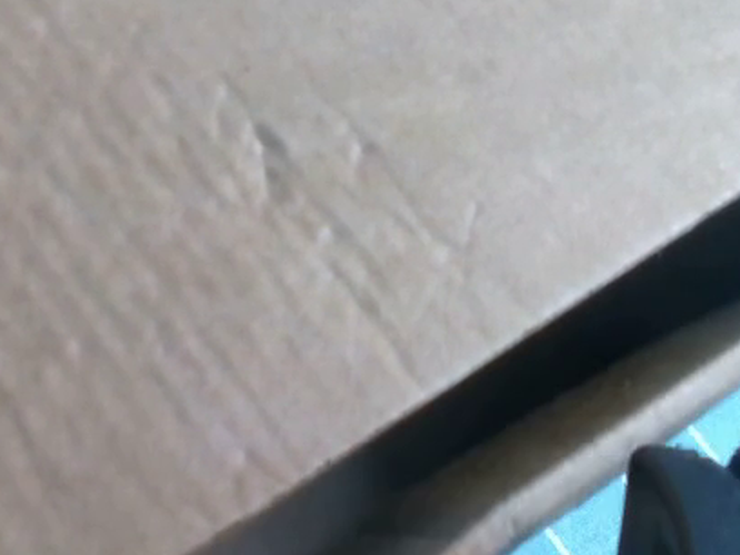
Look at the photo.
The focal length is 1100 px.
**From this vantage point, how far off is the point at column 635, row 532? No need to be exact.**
About 11 centimeters

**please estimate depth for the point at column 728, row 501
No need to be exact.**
About 10 centimeters

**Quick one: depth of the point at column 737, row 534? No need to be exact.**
About 10 centimeters

